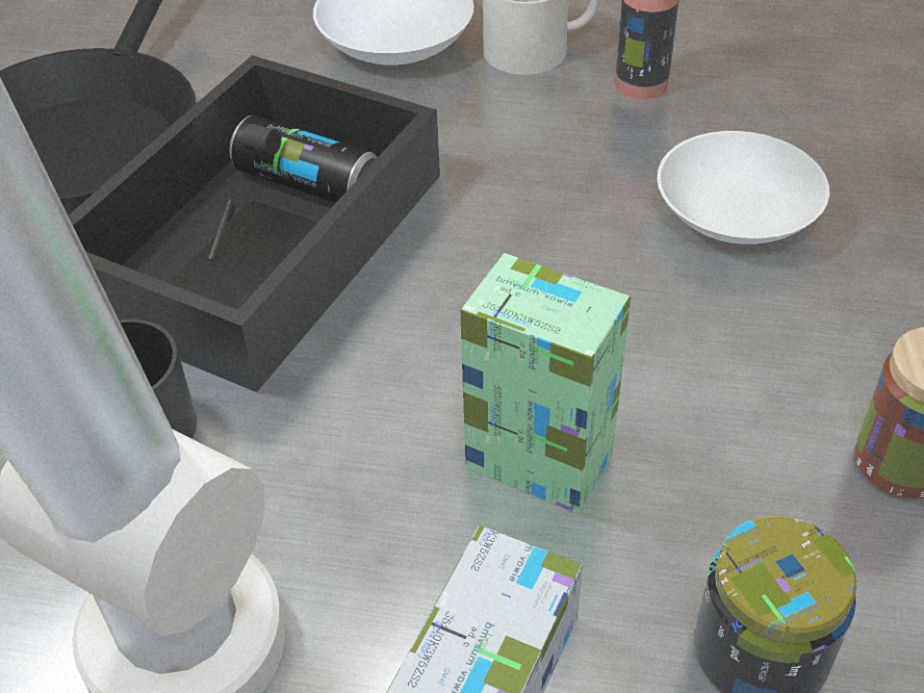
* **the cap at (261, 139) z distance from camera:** 40 in
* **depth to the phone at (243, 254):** 40 in
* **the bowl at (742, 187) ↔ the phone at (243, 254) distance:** 18 in
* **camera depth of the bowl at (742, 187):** 42 in
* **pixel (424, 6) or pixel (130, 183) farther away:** Pixel (424, 6)
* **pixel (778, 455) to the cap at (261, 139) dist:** 20 in
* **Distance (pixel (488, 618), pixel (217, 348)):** 13 in
